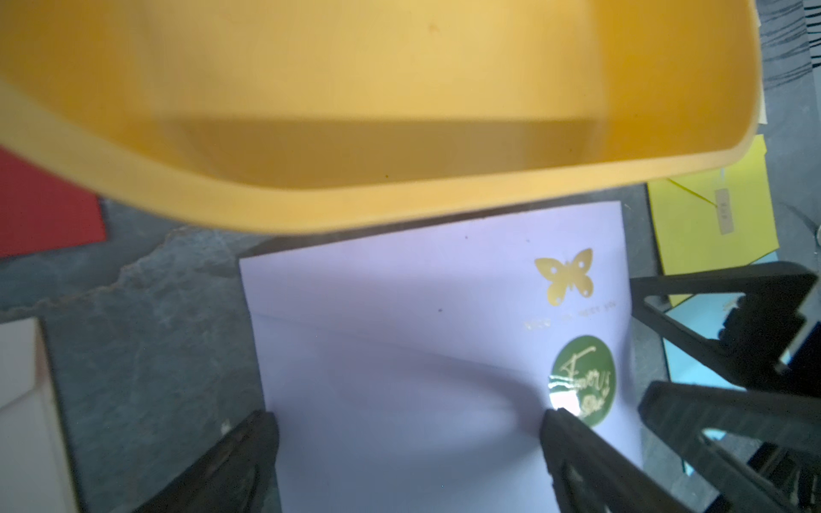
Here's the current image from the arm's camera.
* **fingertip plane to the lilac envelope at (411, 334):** 2.7 cm
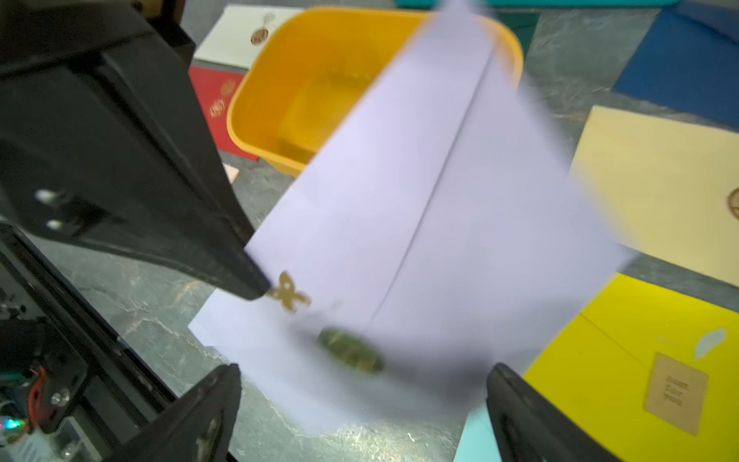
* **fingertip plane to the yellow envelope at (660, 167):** 14.2 cm
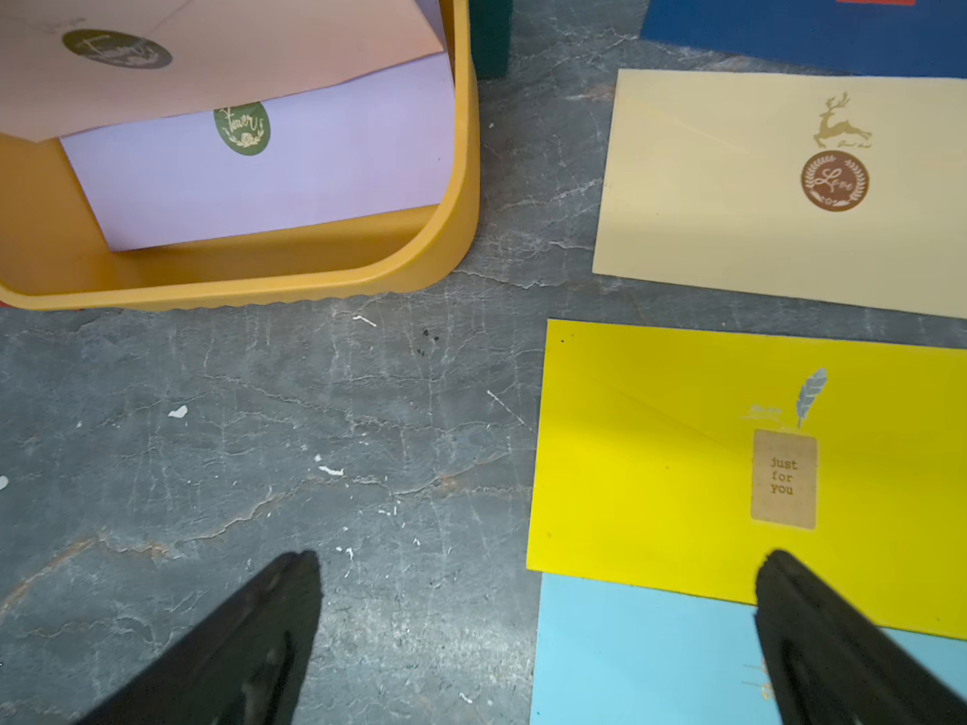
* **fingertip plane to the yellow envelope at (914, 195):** 15.7 cm
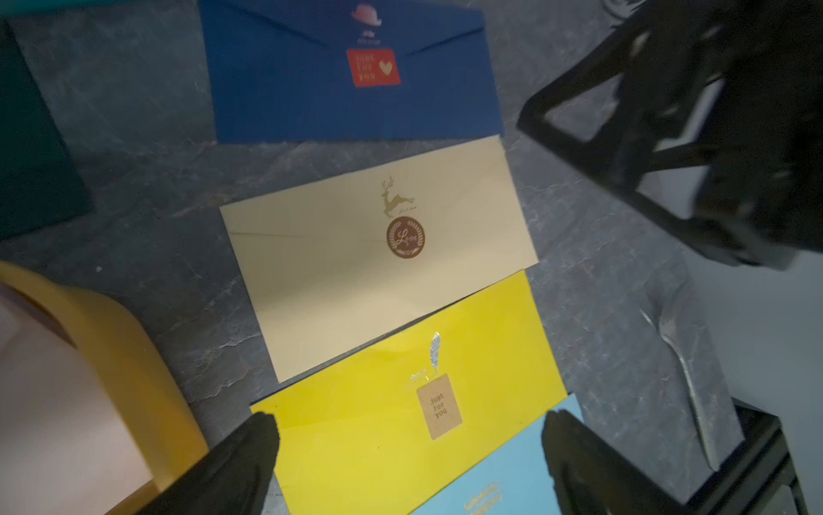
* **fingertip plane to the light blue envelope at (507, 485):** 6.4 cm
